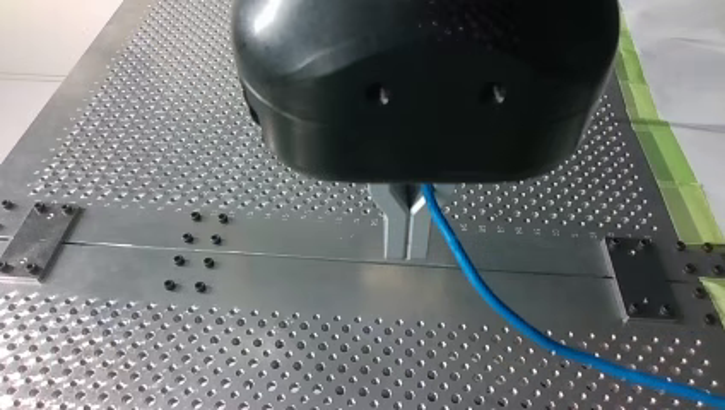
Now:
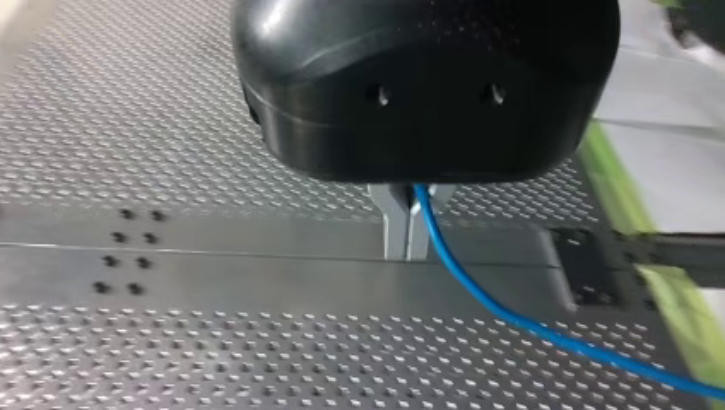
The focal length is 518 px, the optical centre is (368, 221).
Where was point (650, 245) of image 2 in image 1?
[715, 256]
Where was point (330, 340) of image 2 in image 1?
[377, 343]
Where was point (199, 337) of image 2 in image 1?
[256, 335]
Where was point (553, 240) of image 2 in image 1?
[608, 249]
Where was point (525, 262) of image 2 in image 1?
[578, 271]
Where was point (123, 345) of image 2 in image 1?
[189, 340]
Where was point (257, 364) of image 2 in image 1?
[307, 363]
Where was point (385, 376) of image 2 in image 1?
[428, 381]
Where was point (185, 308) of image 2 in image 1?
[245, 307]
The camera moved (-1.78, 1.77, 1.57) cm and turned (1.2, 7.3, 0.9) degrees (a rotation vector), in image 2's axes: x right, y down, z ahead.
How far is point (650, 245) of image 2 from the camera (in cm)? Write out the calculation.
Same point in image 1: (715, 256)
Lens distortion: small
Without the rotation = (715, 256) rotated by (-1.2, -7.3, -0.9) degrees = (627, 259)
Shift in x = 627 − 650 = -23 px
Pixels from centre = 627 − 368 = 259 px
Depth = (focal length × move right − pixels from centre × move ahead) / shift = (518 × (-1.78) − 259 × 1.57) / (-23) = (-922.04 − 406.63) / (-23) = -1328.67 / (-23) = 57.8 cm
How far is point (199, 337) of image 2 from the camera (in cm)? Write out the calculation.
Same point in image 1: (256, 335)
Lens distortion: small
Without the rotation = (256, 335) rotated by (-1.2, -7.3, -0.9) degrees = (186, 353)
Shift in y = 353 − 337 = 16 px
Pixels from centre = 353 − 221 = 132 px
Depth = (focal length × move down − pixels from centre × move ahead) / shift = (518 × 1.77 − 132 × 1.57) / 16 = (916.86 − 207.24) / 16 = 709.62 / 16 = 44.4 cm
